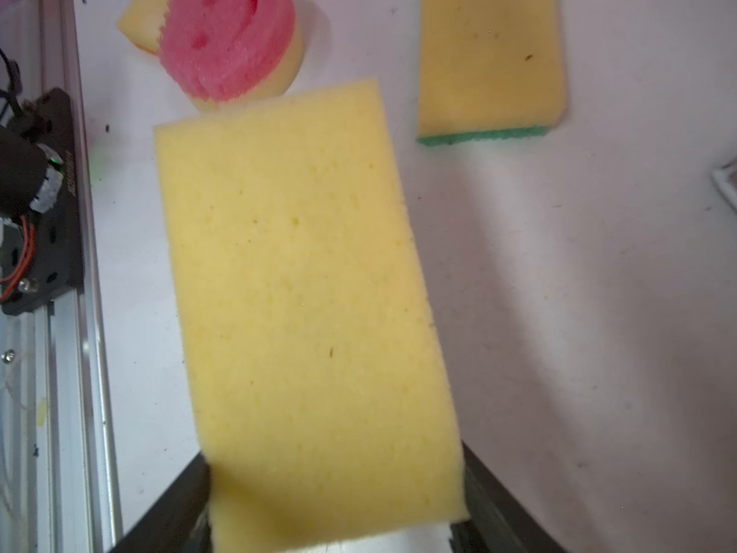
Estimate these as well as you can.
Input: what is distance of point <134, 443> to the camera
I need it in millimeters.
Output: Estimated at 175 millimeters.
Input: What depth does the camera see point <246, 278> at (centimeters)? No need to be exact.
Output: Depth: 9 centimeters.
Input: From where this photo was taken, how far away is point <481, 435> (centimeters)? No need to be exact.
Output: Roughly 15 centimeters from the viewpoint.
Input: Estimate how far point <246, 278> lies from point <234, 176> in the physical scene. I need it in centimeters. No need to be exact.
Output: Around 3 centimeters.
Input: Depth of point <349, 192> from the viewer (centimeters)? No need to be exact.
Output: It's about 9 centimeters away.
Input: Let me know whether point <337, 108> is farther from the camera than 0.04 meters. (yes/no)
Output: yes
